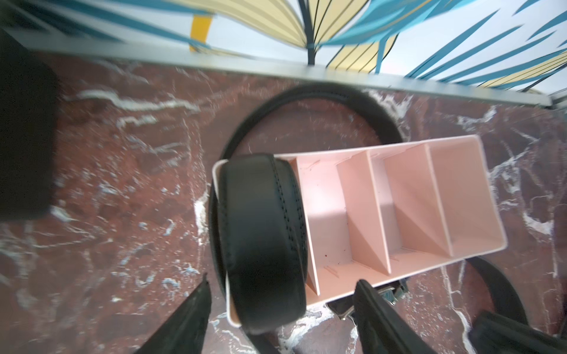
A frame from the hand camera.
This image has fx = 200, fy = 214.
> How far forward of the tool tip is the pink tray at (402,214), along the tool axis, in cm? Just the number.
14.1
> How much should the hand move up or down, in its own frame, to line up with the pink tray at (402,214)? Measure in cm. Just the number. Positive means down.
6.6
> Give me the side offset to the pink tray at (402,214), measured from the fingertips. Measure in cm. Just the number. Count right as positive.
15.1
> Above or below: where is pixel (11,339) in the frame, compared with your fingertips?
below
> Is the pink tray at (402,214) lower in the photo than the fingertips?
no
